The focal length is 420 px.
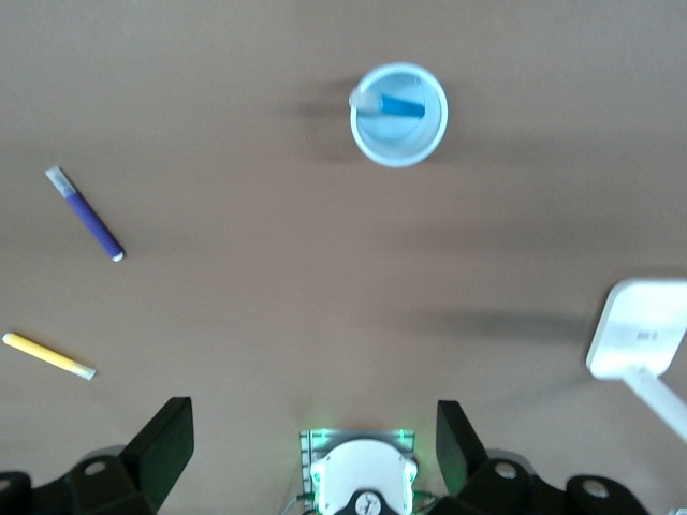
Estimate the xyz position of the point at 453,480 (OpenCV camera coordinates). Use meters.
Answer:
(0.033, 0.067, 0.125)

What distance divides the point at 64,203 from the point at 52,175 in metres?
0.039

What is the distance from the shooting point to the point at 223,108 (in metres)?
0.472

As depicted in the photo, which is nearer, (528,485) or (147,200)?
(528,485)

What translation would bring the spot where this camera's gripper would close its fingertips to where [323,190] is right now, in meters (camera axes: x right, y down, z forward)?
(-0.017, -0.145, 0.352)

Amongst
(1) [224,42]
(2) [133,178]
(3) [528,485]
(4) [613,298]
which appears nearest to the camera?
(3) [528,485]

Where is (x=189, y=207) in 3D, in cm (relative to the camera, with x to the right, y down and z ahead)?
(-19.9, -6.6, 52.6)

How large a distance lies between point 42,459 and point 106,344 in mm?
314

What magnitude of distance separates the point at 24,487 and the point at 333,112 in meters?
0.437

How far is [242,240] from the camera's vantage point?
0.547 metres

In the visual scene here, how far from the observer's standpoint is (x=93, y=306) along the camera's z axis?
593mm

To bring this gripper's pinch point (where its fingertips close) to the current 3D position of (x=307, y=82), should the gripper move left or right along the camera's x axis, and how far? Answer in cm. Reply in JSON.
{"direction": "left", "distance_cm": 3.2}

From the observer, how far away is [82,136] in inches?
19.12

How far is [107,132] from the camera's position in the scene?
1.587 feet

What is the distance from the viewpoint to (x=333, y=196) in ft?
1.706

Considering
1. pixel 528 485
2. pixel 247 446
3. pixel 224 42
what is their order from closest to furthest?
1. pixel 528 485
2. pixel 224 42
3. pixel 247 446

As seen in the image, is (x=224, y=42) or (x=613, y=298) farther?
(x=613, y=298)

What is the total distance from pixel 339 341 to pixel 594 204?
15.35 inches

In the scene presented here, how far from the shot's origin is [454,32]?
0.437 m

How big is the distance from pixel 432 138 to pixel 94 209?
42.6 centimetres

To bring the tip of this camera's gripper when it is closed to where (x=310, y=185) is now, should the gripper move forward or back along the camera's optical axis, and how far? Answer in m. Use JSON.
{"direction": "forward", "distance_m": 0.349}

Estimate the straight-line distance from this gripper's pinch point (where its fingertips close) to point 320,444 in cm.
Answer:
61.7

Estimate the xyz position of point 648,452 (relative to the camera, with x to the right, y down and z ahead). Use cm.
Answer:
(53.7, 34.2, 73.0)

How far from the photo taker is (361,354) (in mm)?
632

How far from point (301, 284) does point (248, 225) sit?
0.109m

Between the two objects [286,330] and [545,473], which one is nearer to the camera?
[286,330]

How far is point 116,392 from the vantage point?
0.666 m
